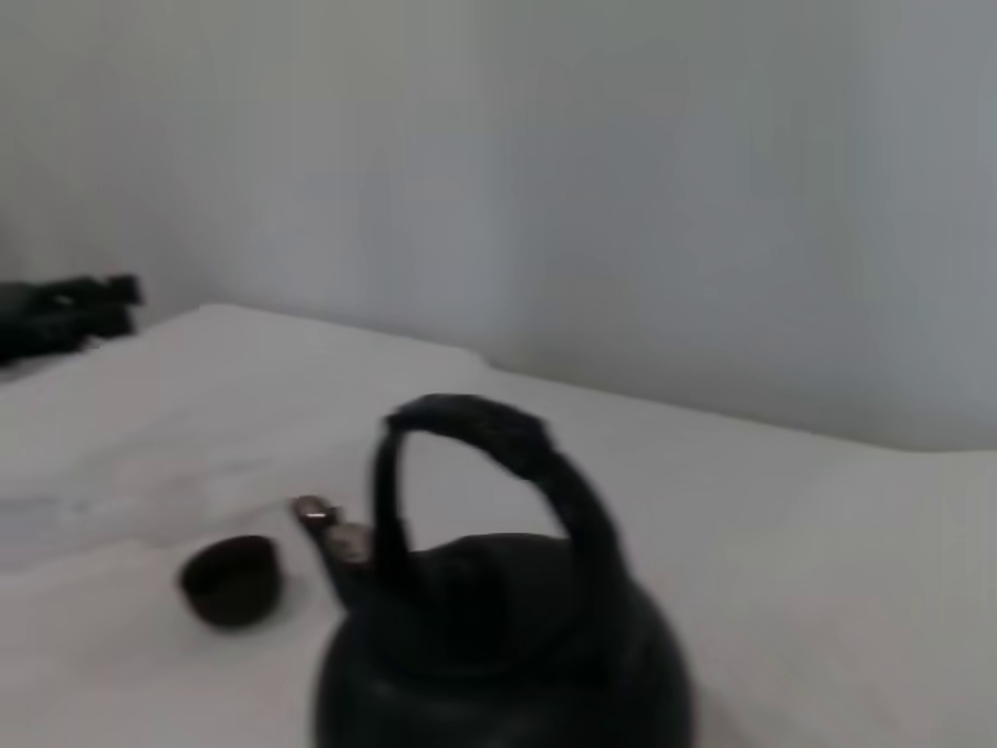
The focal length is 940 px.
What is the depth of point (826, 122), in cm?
53.8
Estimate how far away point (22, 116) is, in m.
1.211
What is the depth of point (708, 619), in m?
0.443
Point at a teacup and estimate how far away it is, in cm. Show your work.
Location: (231, 582)
Edges: (222, 542), (241, 627)
Apparent size = √((241 − 222)² + (627 − 542)²) = 87 px
True size ≈ 4.6 cm
Distance from the camera = focal length × true size / apparent size = 940 × 4.6 / 87 = 49.7 cm
